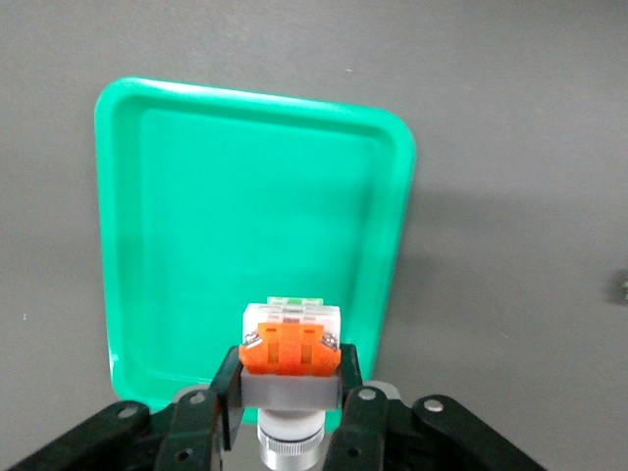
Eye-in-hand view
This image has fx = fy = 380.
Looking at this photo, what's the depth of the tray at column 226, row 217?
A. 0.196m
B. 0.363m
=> B. 0.363m
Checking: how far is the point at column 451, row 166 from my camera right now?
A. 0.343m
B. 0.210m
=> A. 0.343m
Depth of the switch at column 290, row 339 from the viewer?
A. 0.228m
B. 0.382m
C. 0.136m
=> C. 0.136m
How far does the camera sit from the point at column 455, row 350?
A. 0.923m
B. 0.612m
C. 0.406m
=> C. 0.406m
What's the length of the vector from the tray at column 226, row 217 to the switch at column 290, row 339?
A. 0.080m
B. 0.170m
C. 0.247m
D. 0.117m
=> C. 0.247m
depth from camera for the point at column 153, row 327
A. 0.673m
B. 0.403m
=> B. 0.403m
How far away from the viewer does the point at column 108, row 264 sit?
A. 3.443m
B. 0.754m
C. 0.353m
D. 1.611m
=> C. 0.353m
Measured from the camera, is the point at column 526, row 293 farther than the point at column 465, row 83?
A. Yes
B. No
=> A. Yes
